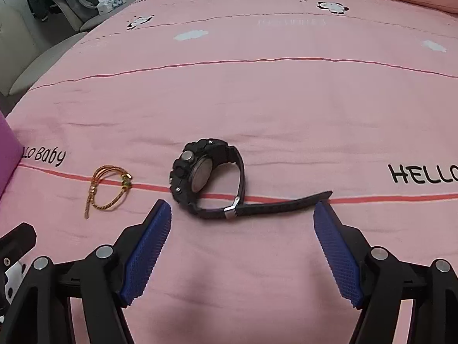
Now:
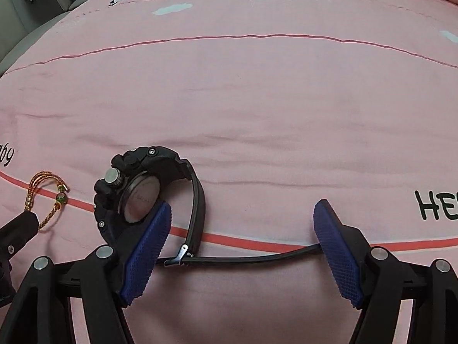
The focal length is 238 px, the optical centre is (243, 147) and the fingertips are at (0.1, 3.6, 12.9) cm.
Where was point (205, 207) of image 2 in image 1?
[244, 178]
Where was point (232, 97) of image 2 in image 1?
[253, 107]
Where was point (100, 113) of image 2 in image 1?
[149, 121]
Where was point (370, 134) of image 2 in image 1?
[356, 129]
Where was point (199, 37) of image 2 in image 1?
[220, 62]
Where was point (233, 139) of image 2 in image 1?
[258, 136]
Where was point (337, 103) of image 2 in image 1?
[332, 108]
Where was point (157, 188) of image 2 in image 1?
[210, 168]
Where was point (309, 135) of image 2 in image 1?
[312, 131]
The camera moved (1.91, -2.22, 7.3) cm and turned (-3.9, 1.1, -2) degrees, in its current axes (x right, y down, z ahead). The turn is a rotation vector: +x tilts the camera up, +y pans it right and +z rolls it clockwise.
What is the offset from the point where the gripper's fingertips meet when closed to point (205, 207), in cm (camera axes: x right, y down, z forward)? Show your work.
In image 1: (244, 178)
Lens distortion: small
Without the rotation = (244, 178) rotated by (3.9, -1.1, 2) degrees = (239, 162)
Shift in y = 162 - 207 = -45 px
Pixels from centre = 162 - 147 = 15 px
Depth = (focal length * move down - pixels from centre * move ahead) / shift = (238 * (-2.22) - 15 * 7.3) / (-45) = (-528.36 - 109.5) / (-45) = -637.86 / (-45) = 14.2 cm
Right of the camera = (x - centre x) * depth / focal length = (205 - 243) * 14.2 / 238 = -2.3 cm
Down from the camera = (y - centre y) * depth / focal length = (207 - 147) * 14.2 / 238 = 3.6 cm
Offset = (right, down, depth) - fingertips = (-2.3, 3.6, 14.2) - (0.1, 3.6, 12.9) = (-2.4, 0.0, 1.3) cm
Between the fingers? maybe
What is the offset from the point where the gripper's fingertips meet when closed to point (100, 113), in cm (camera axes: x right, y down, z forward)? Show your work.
In image 1: (149, 121)
Lens distortion: too large to triangulate
Depth: about 20.3 cm
Right of the camera: about -14.1 cm
Down from the camera: about -3.4 cm
Offset = (right, down, depth) - fingertips = (-14.1, -3.4, 20.3) - (0.1, 3.6, 12.9) = (-14.2, -7.0, 7.4) cm
Between the fingers? no
